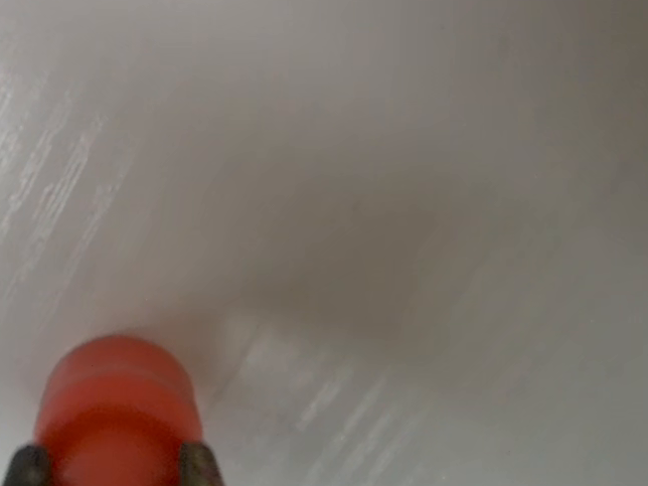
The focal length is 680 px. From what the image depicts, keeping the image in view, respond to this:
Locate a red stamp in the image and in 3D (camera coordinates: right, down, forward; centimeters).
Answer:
[114, 390], at (-2.8, 1.9, 9.2)

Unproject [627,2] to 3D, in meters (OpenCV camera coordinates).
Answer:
(0.040, -0.032, 0.107)

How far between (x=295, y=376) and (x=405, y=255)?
2.5cm

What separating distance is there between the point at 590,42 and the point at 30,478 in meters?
0.093

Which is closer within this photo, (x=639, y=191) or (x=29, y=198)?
(x=29, y=198)

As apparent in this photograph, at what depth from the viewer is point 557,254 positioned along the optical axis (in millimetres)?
121

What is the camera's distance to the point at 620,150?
0.116 m

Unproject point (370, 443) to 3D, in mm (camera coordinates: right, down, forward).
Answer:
(5, 30, 127)

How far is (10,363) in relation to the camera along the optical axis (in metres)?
0.103

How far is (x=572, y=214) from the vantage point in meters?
0.119

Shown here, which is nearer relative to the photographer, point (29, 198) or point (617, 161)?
point (29, 198)

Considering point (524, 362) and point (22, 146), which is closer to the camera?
point (22, 146)

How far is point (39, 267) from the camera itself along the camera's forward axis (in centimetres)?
9.8

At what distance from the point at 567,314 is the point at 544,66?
38mm

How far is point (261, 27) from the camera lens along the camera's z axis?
93mm

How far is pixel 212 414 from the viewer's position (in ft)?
0.382

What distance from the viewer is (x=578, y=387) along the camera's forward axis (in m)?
0.132

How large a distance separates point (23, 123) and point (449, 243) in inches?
2.61
